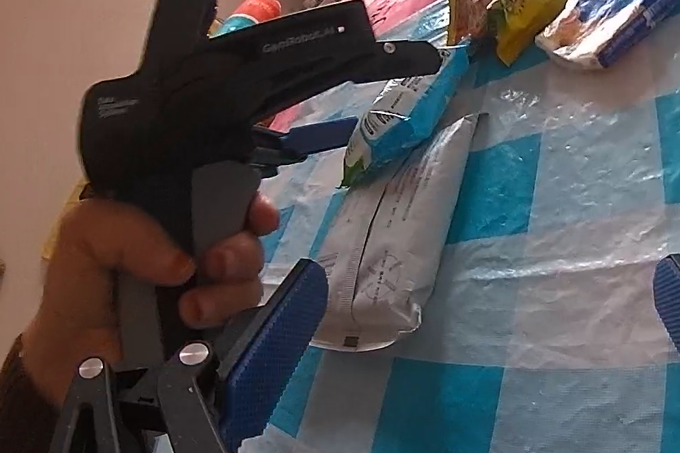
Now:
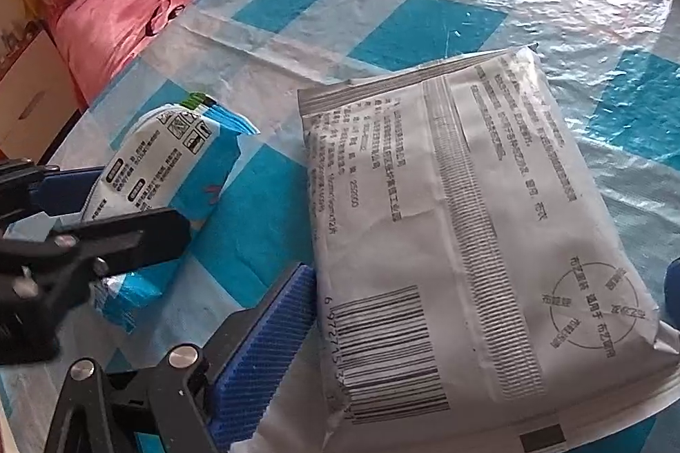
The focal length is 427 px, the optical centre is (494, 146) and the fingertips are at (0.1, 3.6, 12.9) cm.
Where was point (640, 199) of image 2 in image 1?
[462, 273]
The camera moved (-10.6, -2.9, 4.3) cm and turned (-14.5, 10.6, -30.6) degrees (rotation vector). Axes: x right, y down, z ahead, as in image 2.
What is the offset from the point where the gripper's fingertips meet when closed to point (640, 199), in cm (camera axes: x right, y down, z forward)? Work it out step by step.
Same point in image 1: (462, 273)
Lens distortion: small
Without the rotation = (462, 273) rotated by (14.5, -10.6, 30.6) degrees = (353, 114)
Disparity in x = 353 - 640 = -287 px
Pixels from centre = 353 - 494 = -141 px
Depth = (focal length * move right - pixels from centre * move ahead) / disparity = (427 * (-10.6) - (-141) * 4.3) / (-287) = (-4526.2 - (-606.3)) / (-287) = -3919.9 / (-287) = 13.7 cm
Right of the camera ~ 4.9 cm
Down from the camera ~ 1.8 cm
From the fingertips = (right, down, depth) - fingertips = (4.9, 1.8, 13.7) - (0.1, 3.6, 12.9) = (4.8, -1.8, 0.8) cm
Would the fingertips close on that exact spot? maybe
